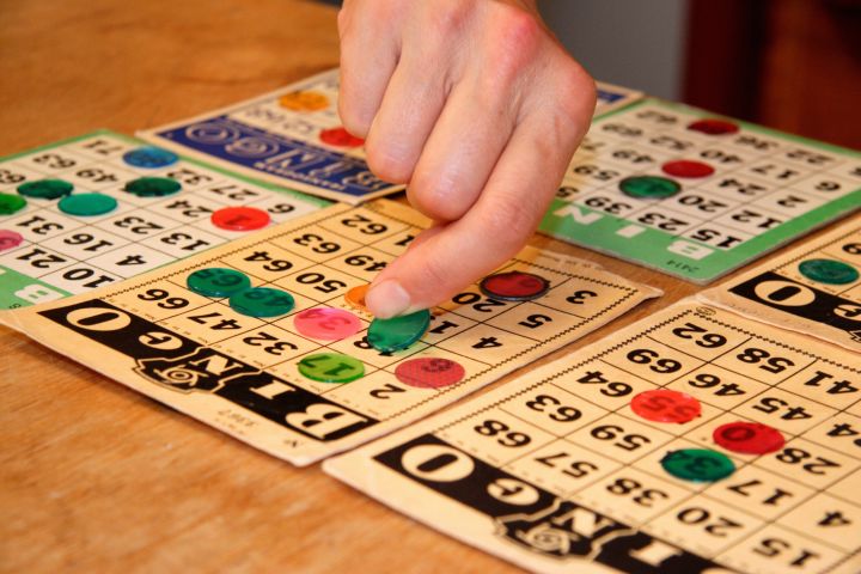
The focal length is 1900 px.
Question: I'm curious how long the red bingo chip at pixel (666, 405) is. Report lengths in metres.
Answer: 0.019m

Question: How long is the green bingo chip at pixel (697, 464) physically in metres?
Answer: 0.018m

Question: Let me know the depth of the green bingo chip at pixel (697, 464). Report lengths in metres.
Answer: 0.477m

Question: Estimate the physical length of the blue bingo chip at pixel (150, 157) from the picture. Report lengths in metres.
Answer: 0.019m

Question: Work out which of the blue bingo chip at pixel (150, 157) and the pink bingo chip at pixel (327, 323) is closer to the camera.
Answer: The pink bingo chip

